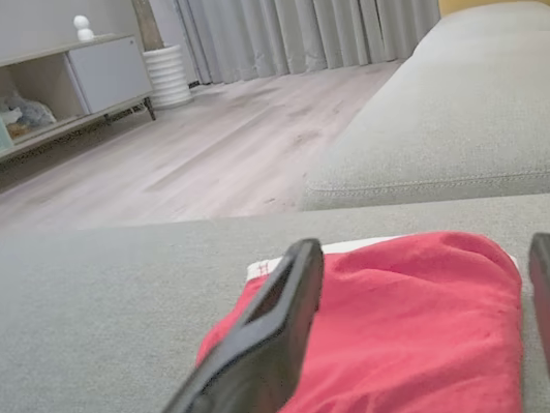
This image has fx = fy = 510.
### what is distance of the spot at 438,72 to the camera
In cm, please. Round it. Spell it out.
One hundred six centimetres.

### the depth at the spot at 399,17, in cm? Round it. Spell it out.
Three hundred fifty-three centimetres.

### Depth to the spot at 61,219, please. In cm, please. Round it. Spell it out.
One hundred ninety-seven centimetres.

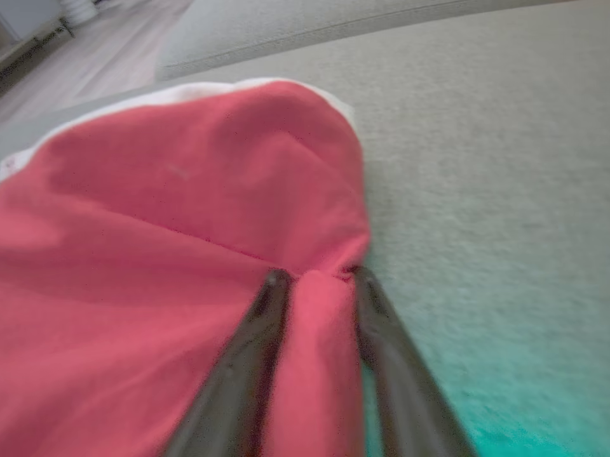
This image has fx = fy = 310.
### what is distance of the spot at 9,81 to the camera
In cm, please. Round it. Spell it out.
Two hundred eleven centimetres.

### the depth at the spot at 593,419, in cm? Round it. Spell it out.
Eight centimetres.

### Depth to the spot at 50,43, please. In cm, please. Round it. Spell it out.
Two hundred fifty centimetres.

